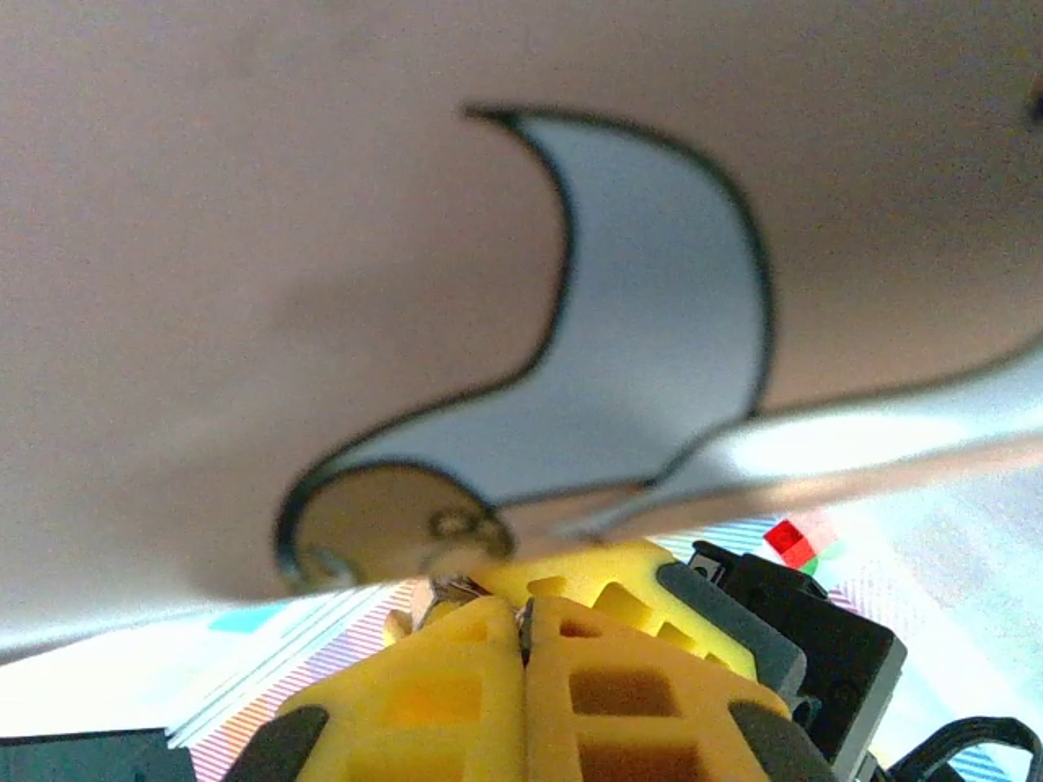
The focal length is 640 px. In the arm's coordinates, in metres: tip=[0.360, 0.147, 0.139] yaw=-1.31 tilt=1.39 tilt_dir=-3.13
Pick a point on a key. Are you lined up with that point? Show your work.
Key: at (523, 632)
Spot straight below the gripper: right of the image
Offset right in the image ≈ -0.007 m
Offset up in the image ≈ 0.014 m
Image right, in the arm's axes = (cos(yaw), sin(yaw)) = (cos(-1.31), sin(-1.31)) = (0.258, -0.966)
Image up, in the arm's axes = (-sin(yaw), cos(yaw)) = (0.966, 0.258)
Move = offset right × image right + offset up × image up = -0.007 × (0.258, -0.966) + 0.014 × (0.966, 0.258) = (0.012, 0.010) m
New position = tip + move = (0.360, 0.147) + (0.012, 0.010) = (0.372, 0.157) m
Length of the move = √(0.012² + 0.010²) = 0.016 m
Lined up (within 0.02 m)? 0.016 < 0.02, so yes
